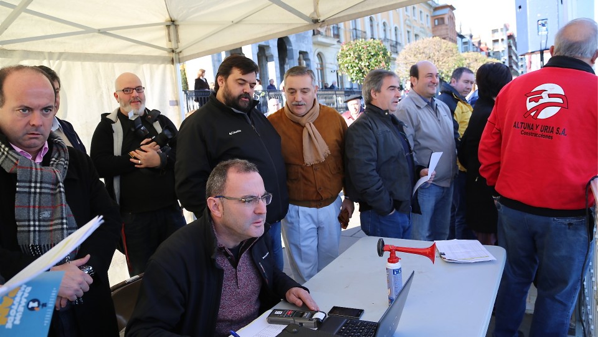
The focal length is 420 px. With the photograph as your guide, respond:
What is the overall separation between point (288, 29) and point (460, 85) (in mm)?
2373

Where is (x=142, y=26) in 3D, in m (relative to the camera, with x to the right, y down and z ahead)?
(-1.58, -1.44, 4.21)

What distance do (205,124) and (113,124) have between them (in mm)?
864

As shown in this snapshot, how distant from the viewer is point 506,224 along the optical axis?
268 cm

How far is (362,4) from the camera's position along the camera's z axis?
12.1 ft

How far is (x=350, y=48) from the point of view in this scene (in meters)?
26.3

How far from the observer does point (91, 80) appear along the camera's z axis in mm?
4133

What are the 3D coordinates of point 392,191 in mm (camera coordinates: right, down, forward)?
(713, 174, 3178)

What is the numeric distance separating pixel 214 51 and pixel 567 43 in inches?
139

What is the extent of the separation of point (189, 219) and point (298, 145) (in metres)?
2.31

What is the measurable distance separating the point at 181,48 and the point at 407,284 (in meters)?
4.08

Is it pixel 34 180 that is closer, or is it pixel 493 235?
pixel 34 180

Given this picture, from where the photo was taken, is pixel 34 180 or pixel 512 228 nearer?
pixel 34 180

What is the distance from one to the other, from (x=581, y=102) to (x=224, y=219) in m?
2.00

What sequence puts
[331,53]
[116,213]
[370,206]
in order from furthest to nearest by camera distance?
[331,53], [370,206], [116,213]

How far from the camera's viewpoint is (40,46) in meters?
3.74

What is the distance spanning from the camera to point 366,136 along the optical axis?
3111mm

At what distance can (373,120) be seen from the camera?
3.21 m

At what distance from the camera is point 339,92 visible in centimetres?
2367

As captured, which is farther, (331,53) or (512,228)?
(331,53)

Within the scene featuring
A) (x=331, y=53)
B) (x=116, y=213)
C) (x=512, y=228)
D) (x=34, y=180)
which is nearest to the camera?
(x=34, y=180)

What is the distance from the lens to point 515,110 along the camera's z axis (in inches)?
98.7

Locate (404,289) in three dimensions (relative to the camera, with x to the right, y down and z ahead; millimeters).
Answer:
(364, 416, 1432)
